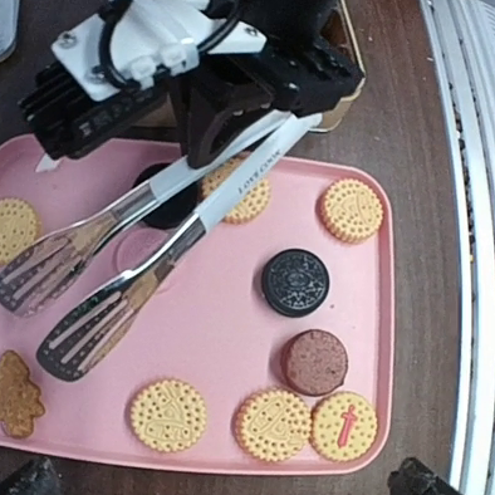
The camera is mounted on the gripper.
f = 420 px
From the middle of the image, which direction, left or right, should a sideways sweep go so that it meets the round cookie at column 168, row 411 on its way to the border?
Left
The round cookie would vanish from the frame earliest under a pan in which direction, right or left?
Right
